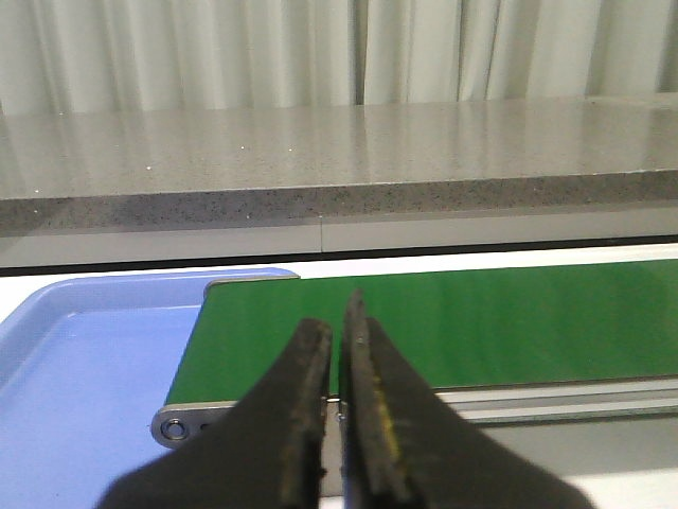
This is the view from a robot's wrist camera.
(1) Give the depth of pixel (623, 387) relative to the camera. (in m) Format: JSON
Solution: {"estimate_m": 0.313}
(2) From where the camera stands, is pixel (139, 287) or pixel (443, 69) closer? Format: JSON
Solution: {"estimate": "pixel (139, 287)"}
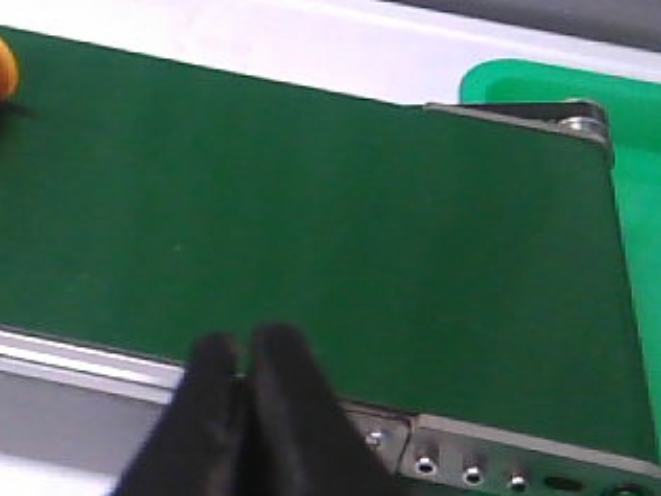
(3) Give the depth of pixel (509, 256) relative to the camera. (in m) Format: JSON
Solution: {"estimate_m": 0.374}
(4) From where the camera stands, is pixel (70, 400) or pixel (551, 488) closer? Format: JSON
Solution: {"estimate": "pixel (551, 488)"}
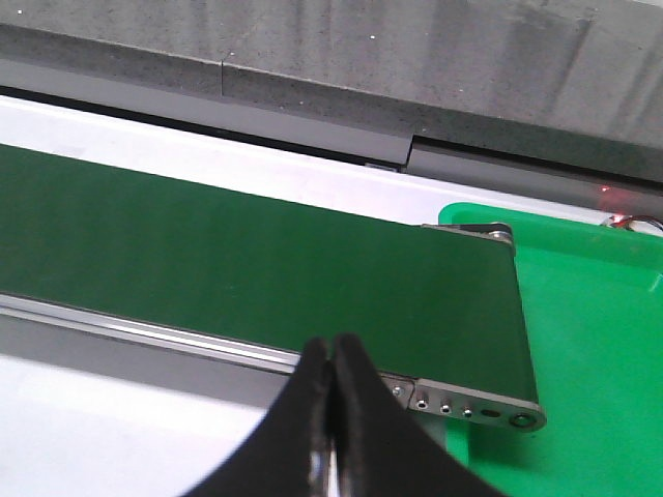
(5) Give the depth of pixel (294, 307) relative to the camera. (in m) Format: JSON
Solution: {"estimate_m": 0.341}
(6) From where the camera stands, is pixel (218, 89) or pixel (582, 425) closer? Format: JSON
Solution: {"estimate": "pixel (582, 425)"}
